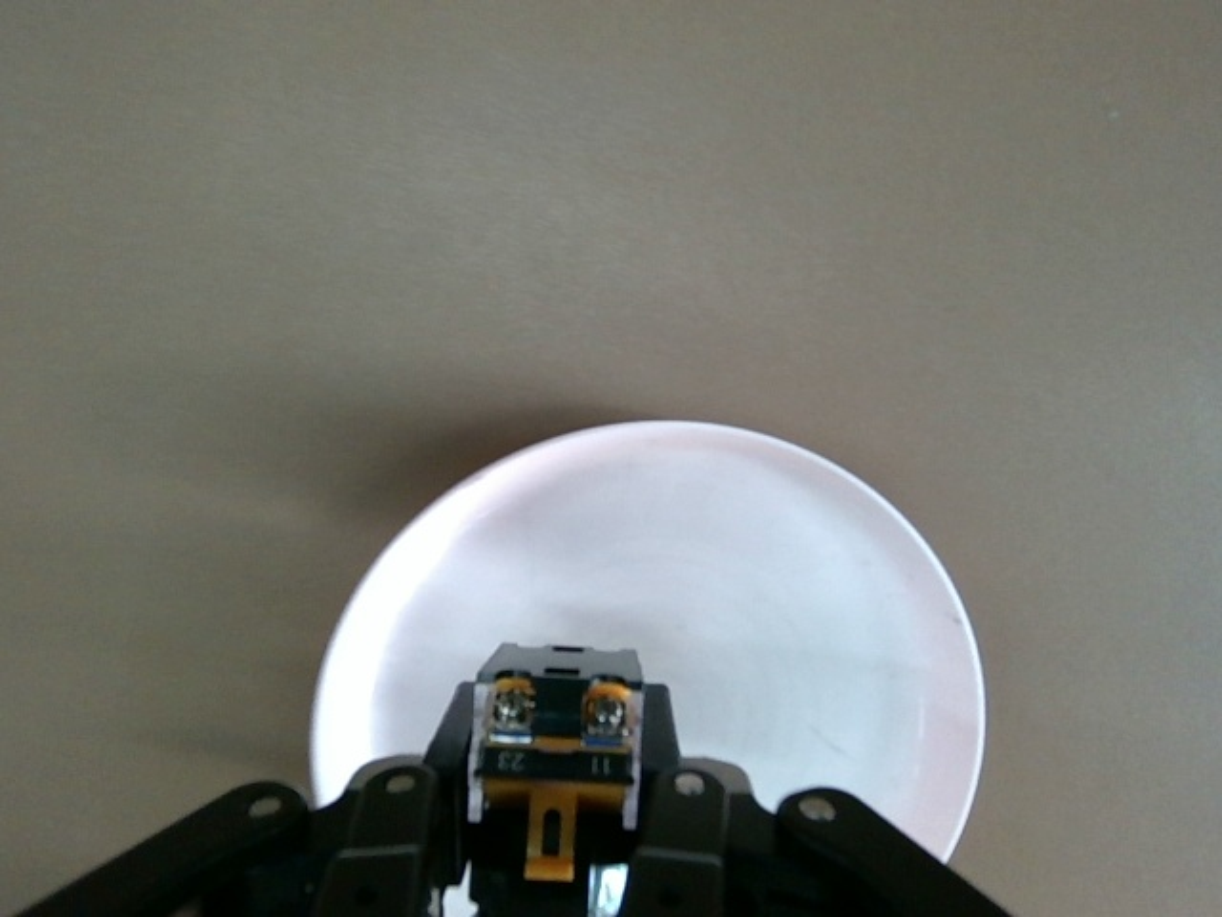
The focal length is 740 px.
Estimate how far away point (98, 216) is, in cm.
18.6
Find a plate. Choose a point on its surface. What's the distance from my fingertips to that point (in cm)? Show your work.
Where the fingertips would meet: pixel (567, 730), depth ≈ 16.4 cm
Plate: pixel (804, 625), depth ≈ 21.2 cm
Ahead = object depth − fingertip depth = 21.2 − 16.4 = 4.8 cm
Right of the fingertips ≈ 6.5 cm
Down from the fingertips ≈ -1.3 cm
Distance = √(ahead² + right² + down²) = √(4.8² + 6.5² + (-1.3)²) = 8.2 cm
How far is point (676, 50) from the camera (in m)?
0.190
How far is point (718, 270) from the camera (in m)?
0.200
